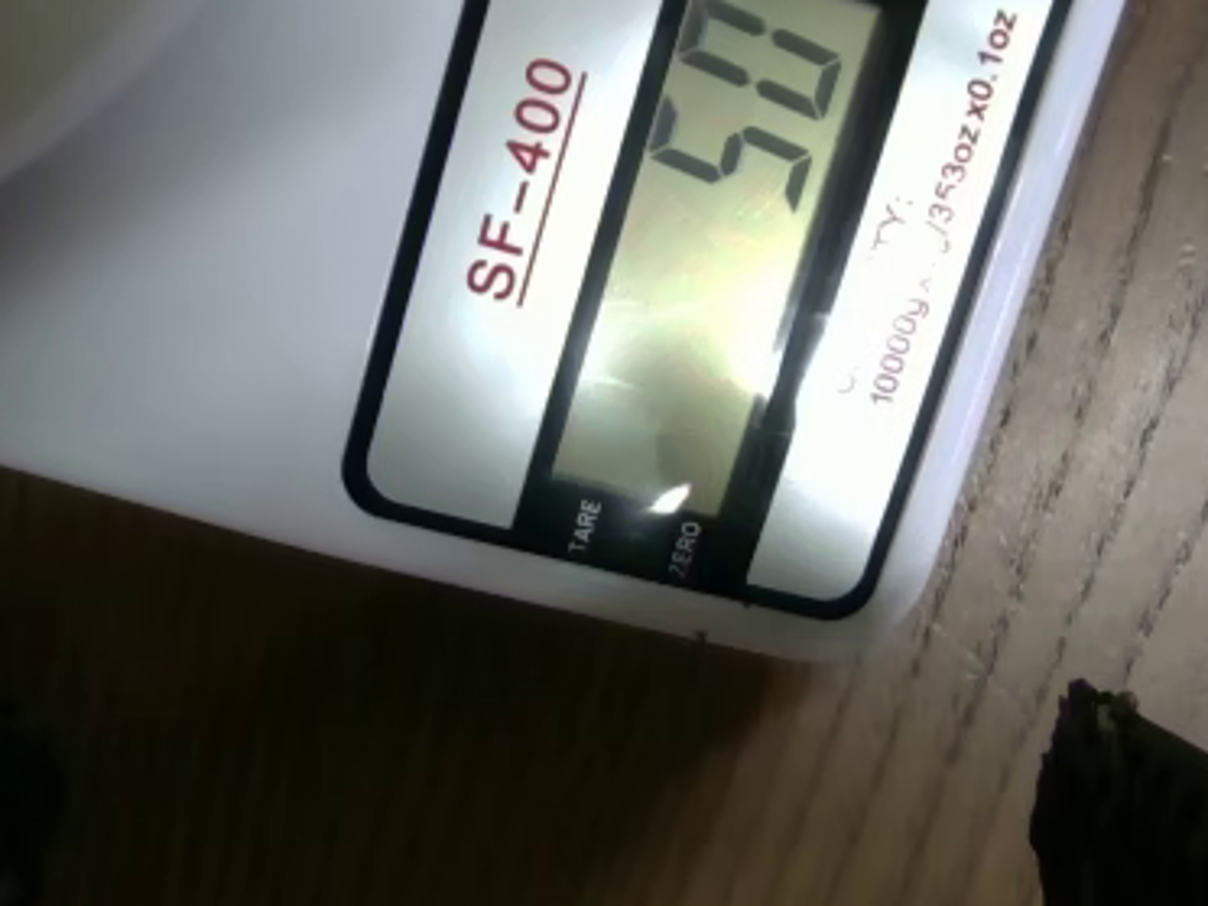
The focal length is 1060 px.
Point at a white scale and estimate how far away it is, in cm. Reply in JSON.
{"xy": [504, 287], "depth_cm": 9.9}
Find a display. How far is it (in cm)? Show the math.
Pixel: (771, 43)
Edge pixels: (629, 212), (800, 264)
Apparent span = √((800 - 629)² + (264 - 212)²) = 179 px
Physical span ≈ 1.8 cm
Depth = focal length · physical span / apparent span = 1060 · 1.8 / 179 = 10.7 cm
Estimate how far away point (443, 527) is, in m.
0.102
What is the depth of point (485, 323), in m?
0.100
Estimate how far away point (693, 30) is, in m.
0.098
